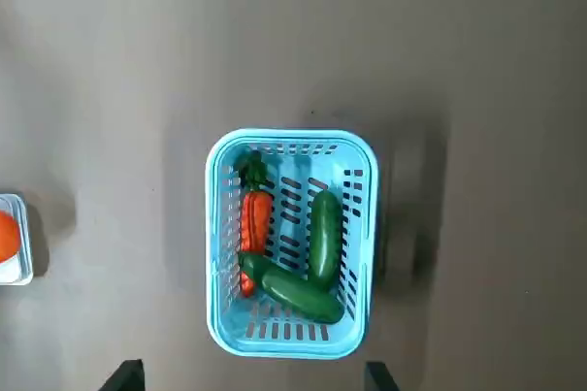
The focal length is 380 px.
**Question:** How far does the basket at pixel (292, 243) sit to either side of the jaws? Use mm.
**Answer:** 30 mm to the right.

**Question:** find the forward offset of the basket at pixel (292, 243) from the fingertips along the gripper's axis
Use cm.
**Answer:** Roughly 44.1 cm.

